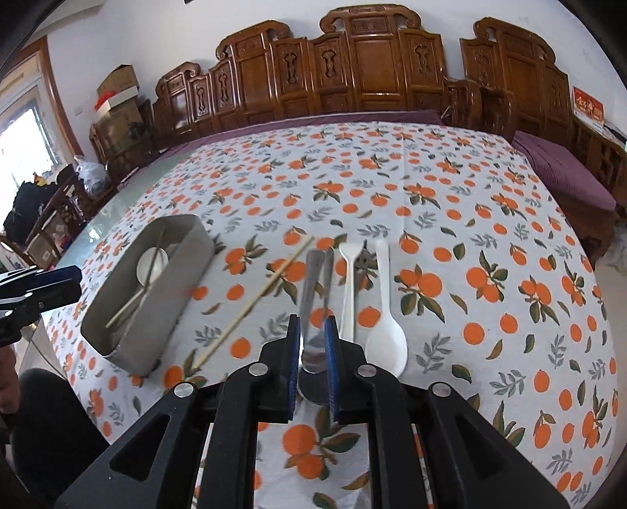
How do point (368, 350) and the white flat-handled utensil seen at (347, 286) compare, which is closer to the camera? point (368, 350)
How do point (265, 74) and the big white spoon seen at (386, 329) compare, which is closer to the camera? big white spoon seen at (386, 329)
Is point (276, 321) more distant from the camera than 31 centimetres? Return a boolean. False
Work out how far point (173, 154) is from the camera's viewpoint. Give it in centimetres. 131.2
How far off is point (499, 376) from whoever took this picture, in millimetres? 136
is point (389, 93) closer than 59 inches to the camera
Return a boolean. True
